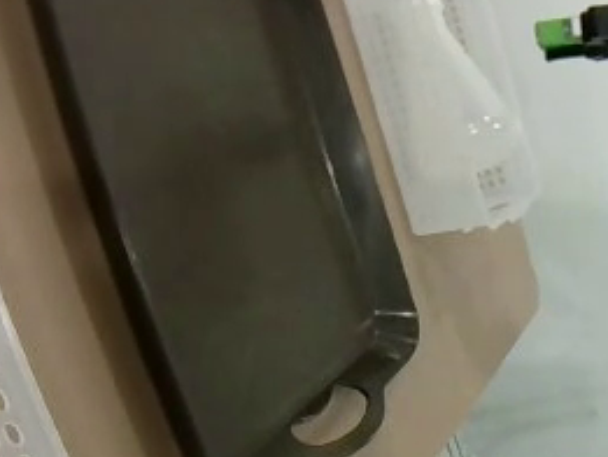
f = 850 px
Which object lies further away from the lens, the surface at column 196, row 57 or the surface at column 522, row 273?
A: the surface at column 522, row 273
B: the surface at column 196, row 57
A
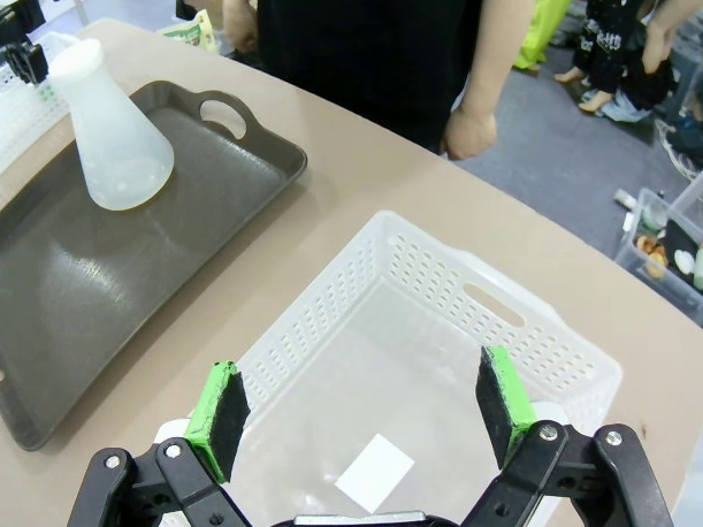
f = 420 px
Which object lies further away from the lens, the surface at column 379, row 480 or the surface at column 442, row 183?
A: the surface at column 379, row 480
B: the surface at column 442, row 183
B
